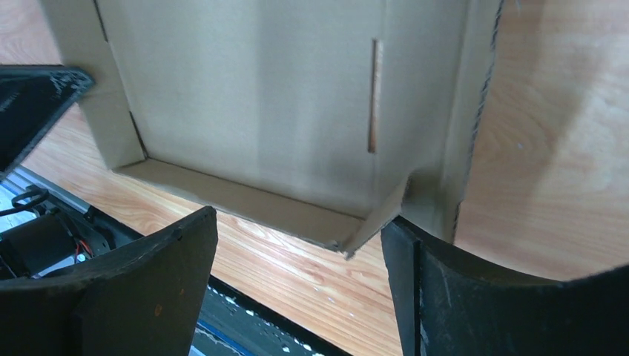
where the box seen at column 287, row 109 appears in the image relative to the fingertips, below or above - Above
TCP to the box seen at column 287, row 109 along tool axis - 52 millimeters
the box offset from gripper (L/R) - Left 7 millimeters
